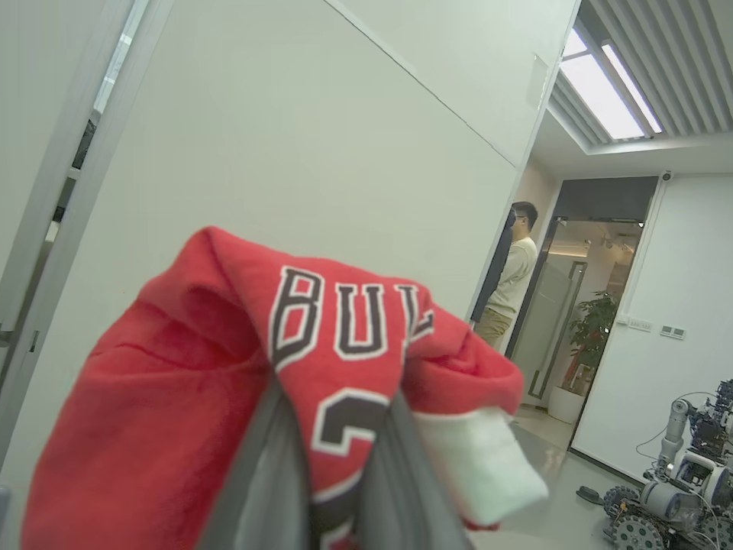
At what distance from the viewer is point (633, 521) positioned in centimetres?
170.9

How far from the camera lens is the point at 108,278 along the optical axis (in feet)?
1.879

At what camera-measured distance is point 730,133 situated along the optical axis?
289.1 cm

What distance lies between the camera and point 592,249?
411.9 centimetres

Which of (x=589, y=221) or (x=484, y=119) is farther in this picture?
(x=589, y=221)

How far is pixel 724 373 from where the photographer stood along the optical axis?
9.232 feet

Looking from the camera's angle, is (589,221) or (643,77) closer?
(643,77)

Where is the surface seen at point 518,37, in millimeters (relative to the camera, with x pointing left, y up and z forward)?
(-426, 672, 1095)

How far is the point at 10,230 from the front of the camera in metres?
0.483

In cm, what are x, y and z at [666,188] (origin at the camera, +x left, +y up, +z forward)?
(-261.2, 75.8, 351.8)

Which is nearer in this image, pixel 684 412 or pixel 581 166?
pixel 684 412

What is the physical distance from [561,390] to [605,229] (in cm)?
170.7

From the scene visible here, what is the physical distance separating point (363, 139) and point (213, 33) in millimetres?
360

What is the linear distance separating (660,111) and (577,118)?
1.875ft

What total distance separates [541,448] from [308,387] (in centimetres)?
365.9

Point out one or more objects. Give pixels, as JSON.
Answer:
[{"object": "jersey", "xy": [175, 397]}]

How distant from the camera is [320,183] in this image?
0.787 meters

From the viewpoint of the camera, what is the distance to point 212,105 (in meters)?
0.630
